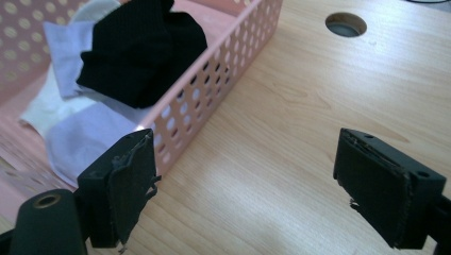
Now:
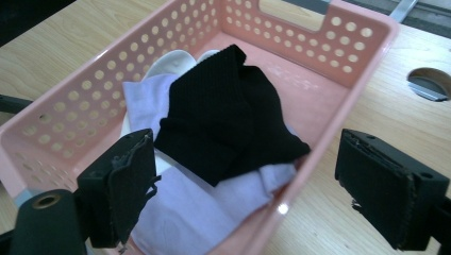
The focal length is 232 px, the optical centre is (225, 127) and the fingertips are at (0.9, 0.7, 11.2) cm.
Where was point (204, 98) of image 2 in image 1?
[126, 31]
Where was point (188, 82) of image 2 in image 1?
[112, 19]
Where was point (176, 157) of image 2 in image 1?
[98, 88]
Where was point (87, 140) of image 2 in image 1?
[6, 85]
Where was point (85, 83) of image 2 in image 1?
out of view
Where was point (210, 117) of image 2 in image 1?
[130, 45]
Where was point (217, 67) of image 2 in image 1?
[141, 5]
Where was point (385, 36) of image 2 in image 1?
out of view
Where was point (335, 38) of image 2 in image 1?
out of view
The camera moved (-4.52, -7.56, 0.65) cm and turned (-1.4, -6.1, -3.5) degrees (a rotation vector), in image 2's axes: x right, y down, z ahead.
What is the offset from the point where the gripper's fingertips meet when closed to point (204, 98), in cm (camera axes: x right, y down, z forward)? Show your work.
In image 1: (126, 31)
Lens distortion: small
Without the rotation = (126, 31) rotated by (1.4, 6.1, 3.5) degrees = (159, 23)
Disparity in y = 23 - 98 = -75 px
Pixels from centre = 23 - 127 = -104 px
Depth = (focal length * move down - pixels from centre * move ahead) / disparity = (232 * (-7.56) - (-104) * 0.65) / (-75) = (-1753.92 - (-67.6)) / (-75) = -1686.32 / (-75) = 22.5 cm
Right of the camera ~ -1.9 cm
Down from the camera ~ -2.7 cm
From the fingertips = (right, down, depth) - fingertips = (-1.9, -2.7, 22.5) - (0.9, 0.7, 11.2) = (-2.8, -3.4, 11.3) cm
Between the fingers? no
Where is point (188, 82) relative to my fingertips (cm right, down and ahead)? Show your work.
In image 1: (112, 19)
Lens distortion: small
Without the rotation = (112, 19) rotated by (1.4, 6.1, 3.5) degrees = (147, 11)
Disparity in y = 11 - 82 = -71 px
Pixels from centre = 11 - 127 = -116 px
Depth = (focal length * move down - pixels from centre * move ahead) / disparity = (232 * (-7.56) - (-116) * 0.65) / (-71) = (-1753.92 - (-75.4)) / (-71) = -1678.52 / (-71) = 23.6 cm
Right of the camera = (x - centre x) * depth / focal length = (188 - 225) * 23.6 / 232 = -3.8 cm
Down from the camera = (y - centre y) * depth / focal length = (82 - 127) * 23.6 / 232 = -4.6 cm
From the fingertips = (right, down, depth) - fingertips = (-3.8, -4.6, 23.6) - (0.9, 0.7, 11.2) = (-4.7, -5.3, 12.4) cm
Between the fingers? no
